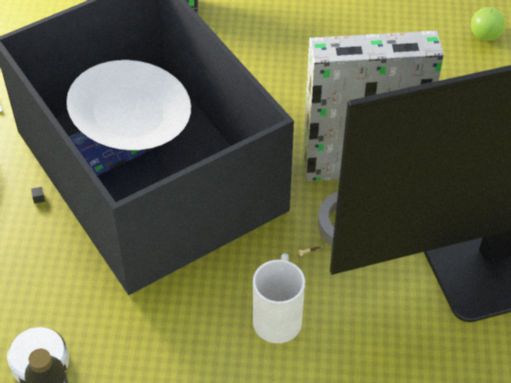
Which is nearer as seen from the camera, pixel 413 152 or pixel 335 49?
pixel 413 152

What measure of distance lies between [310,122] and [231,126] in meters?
0.168

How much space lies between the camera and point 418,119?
49.50 inches

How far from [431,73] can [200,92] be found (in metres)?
0.430

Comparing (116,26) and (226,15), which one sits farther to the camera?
(226,15)

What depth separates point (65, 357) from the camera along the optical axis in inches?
58.12

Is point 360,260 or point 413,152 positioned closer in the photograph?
point 413,152

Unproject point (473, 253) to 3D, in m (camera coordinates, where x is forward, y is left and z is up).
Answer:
(1.616, -0.344, -0.097)

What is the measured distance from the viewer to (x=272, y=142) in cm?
151.3

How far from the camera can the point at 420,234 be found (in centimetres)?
146.7

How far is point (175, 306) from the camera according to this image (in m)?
1.566

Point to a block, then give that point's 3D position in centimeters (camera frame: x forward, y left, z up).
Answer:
(37,195), at (167.5, 35.5, -0.6)

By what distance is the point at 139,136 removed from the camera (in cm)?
161.8

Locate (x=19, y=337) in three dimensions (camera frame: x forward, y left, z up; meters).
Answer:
(1.492, 0.343, -0.212)

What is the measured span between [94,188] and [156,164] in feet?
0.970

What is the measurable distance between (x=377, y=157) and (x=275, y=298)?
36.0 cm

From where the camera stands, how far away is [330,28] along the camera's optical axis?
76.65 inches

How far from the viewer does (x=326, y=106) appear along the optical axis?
1.575 metres
